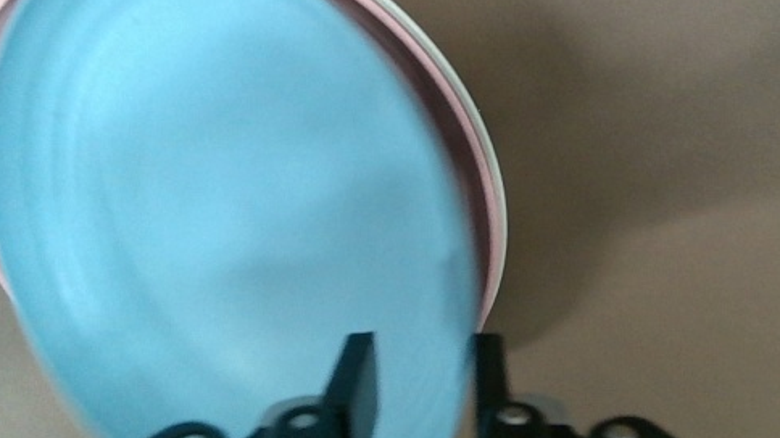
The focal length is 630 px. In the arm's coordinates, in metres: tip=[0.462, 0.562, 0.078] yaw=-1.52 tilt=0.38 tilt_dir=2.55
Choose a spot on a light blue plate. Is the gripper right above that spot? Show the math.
Light blue plate: pixel (226, 195)
Spot straight below the gripper: (458, 275)
Error right in the image ≈ -0.087 m
Error up in the image ≈ 0.013 m
Image right, in the arm's axes = (cos(yaw), sin(yaw)) = (cos(-1.52), sin(-1.52)) = (0.051, -0.999)
Image up, in the arm's axes = (-sin(yaw), cos(yaw)) = (0.999, 0.051)
Move = error right * image right + error up * image up = -0.087 * (0.051, -0.999) + 0.013 * (0.999, 0.051) = (0.009, 0.088) m
New position = tip + move = (0.462, 0.562) + (0.009, 0.088) = (0.471, 0.650) m
Distance to move = sqrt(0.009^2 + 0.088^2) = 0.088 m
Lined up (within 0.02 m)? 0.088 >= 0.02, so no
